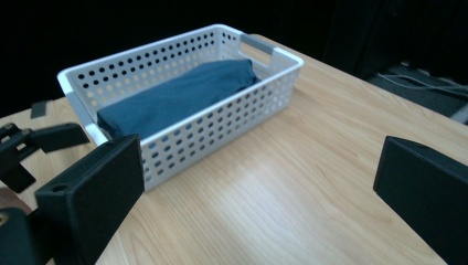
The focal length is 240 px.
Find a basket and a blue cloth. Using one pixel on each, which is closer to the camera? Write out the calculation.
Basket: pixel (166, 152), depth ≈ 26.7 cm
Blue cloth: pixel (148, 112), depth ≈ 31.8 cm
Compare the depths: 26.7 < 31.8
Answer: basket
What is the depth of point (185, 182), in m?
0.297
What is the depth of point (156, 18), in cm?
105.3
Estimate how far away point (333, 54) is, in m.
1.477
